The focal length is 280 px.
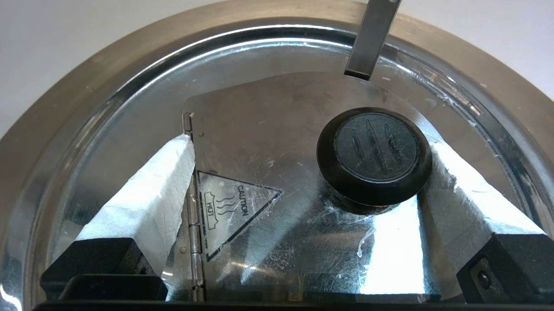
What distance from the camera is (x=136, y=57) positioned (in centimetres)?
15.9

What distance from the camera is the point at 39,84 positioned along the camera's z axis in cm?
16.2

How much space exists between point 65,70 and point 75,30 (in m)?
0.037

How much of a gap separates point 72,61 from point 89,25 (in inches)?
1.37

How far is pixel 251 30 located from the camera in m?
0.168

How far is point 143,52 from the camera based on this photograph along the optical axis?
16.1cm

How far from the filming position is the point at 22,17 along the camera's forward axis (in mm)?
192

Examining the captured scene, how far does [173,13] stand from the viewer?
194 millimetres

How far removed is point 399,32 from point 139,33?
0.514ft

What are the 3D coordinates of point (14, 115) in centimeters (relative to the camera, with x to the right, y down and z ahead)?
(-14.2, -2.4, 15.0)

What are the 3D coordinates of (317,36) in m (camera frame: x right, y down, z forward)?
(0.024, -0.075, 0.171)

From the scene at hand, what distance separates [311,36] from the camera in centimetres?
17.1

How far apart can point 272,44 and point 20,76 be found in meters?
0.150

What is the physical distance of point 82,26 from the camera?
7.35 inches

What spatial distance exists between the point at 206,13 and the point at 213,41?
35mm

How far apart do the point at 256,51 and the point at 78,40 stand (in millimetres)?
117

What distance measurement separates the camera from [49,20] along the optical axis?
0.623ft

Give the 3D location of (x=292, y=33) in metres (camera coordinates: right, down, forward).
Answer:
(0.009, -0.076, 0.171)
